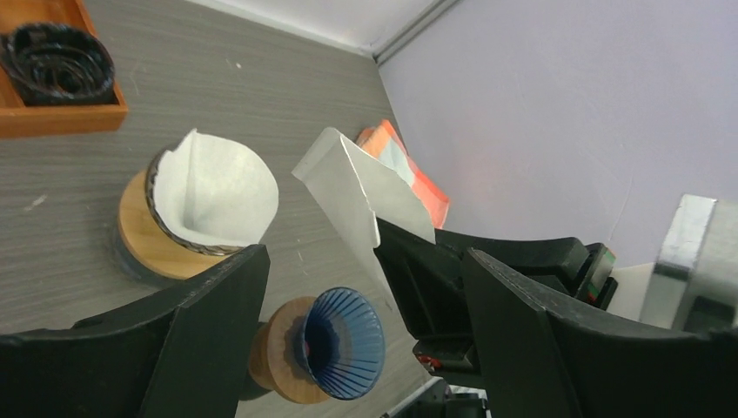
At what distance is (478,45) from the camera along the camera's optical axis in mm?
806

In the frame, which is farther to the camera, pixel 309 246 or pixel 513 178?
pixel 513 178

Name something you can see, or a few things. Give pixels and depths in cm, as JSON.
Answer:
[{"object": "empty blue ribbed dripper", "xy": [339, 344], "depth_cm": 37.6}]

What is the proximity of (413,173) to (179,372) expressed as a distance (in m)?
0.742

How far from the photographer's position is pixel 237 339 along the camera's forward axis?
11.5 cm

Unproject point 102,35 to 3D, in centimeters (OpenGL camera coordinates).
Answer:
(-34.0, 22.4, -47.4)

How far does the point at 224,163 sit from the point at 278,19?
0.517m

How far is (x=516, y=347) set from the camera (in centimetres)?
9.5

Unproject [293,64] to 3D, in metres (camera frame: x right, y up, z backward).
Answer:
(-0.142, 0.278, -0.711)

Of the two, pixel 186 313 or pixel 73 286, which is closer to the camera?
pixel 186 313

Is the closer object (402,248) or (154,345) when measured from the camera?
(154,345)

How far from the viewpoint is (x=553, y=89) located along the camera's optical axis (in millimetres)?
719

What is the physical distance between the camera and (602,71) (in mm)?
664

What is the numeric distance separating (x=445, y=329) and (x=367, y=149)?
0.551 meters

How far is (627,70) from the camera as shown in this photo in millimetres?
640

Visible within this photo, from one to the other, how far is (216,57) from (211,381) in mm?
604

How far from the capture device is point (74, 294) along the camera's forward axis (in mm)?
366

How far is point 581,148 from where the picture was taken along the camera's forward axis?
69.7cm
